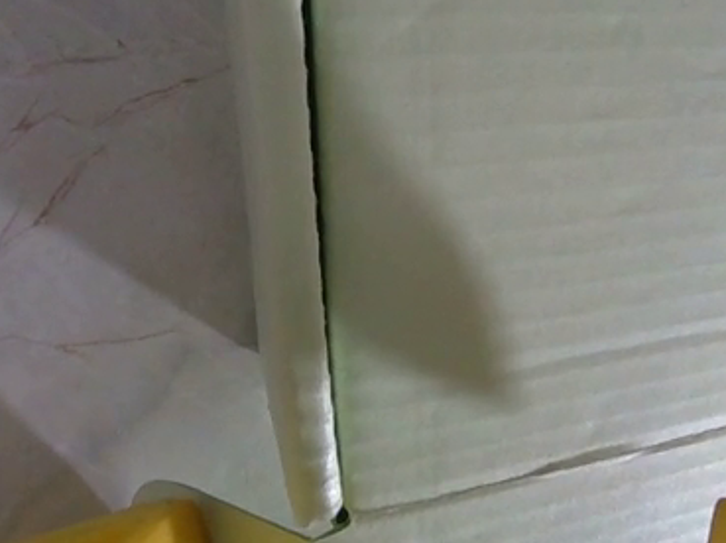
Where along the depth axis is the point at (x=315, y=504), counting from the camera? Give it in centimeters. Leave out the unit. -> 8.4
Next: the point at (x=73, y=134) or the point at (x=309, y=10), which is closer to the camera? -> point at (x=309, y=10)
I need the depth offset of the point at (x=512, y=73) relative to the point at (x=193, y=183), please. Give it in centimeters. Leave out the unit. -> -3.5
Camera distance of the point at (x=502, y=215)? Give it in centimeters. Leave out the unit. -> 8.1
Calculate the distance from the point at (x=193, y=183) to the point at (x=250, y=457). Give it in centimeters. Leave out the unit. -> 4.1
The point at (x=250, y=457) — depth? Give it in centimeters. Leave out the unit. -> 11.6
